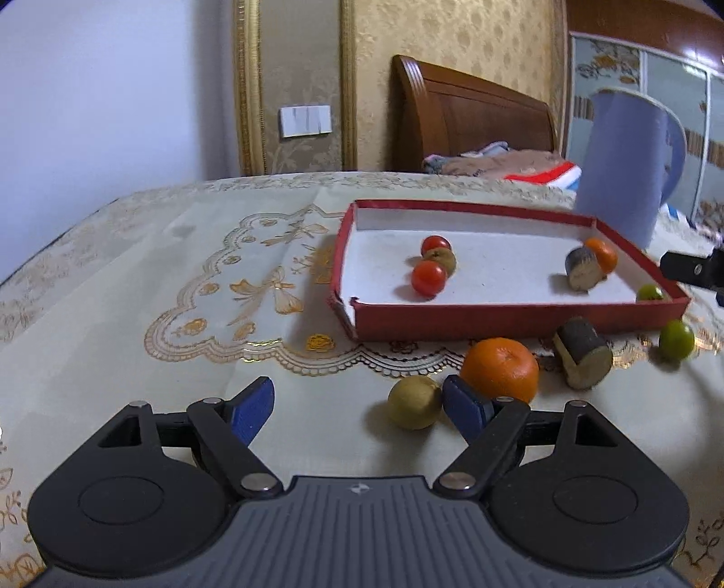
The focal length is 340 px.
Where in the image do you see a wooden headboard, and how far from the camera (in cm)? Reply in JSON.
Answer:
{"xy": [471, 118], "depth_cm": 134.9}

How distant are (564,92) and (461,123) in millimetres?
1992

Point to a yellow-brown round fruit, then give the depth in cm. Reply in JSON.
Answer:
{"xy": [414, 403], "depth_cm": 15.1}

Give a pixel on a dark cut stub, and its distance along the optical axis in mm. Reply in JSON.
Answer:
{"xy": [583, 268], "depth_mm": 252}

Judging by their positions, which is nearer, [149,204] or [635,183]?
[635,183]

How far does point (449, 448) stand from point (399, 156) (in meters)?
1.257

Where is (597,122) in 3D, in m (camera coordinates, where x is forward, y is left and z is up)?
(0.361, -0.358, 0.267)

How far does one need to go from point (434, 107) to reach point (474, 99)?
1.258 ft

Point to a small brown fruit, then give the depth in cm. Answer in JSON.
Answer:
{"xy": [441, 259], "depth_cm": 26.6}

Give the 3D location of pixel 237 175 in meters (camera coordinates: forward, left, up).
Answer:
(0.860, 0.338, 0.349)

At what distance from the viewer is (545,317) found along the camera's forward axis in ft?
0.651

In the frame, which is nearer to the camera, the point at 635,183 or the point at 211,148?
the point at 635,183

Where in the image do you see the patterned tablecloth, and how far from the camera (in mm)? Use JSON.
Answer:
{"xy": [181, 294], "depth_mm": 265}

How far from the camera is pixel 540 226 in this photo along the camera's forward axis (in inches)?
14.22

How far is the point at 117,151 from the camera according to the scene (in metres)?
0.642

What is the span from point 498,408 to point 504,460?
0.090ft

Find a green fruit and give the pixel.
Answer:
(675, 340)

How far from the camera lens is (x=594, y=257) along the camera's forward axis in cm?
25.2

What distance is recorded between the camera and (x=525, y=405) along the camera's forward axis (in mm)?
91

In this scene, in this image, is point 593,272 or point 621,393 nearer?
point 621,393

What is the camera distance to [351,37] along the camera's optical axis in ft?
2.762

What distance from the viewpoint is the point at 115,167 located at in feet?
2.150

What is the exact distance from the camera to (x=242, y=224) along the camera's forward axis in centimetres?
40.2
